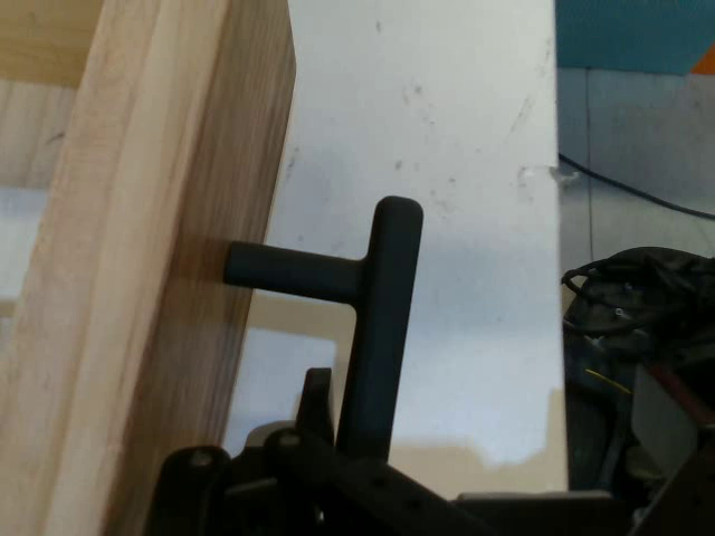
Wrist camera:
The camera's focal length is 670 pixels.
the surface at column 656, row 431 to the surface at column 2, row 513 depth separation:
0.043 meters
closest between the surface at column 602, row 176 and the surface at column 343, row 318:
the surface at column 343, row 318
distance from camera to the surface at column 436, row 22:
0.297 meters
the surface at column 602, row 176 → the surface at column 306, row 248 length:
0.714 meters
depth at the surface at column 306, row 248:
0.269 meters
spatial distance the surface at column 343, row 318 to the surface at column 436, row 22:
0.138 meters
Euclidean distance the surface at column 295, row 171 to the surface at column 656, row 431:
0.171 meters
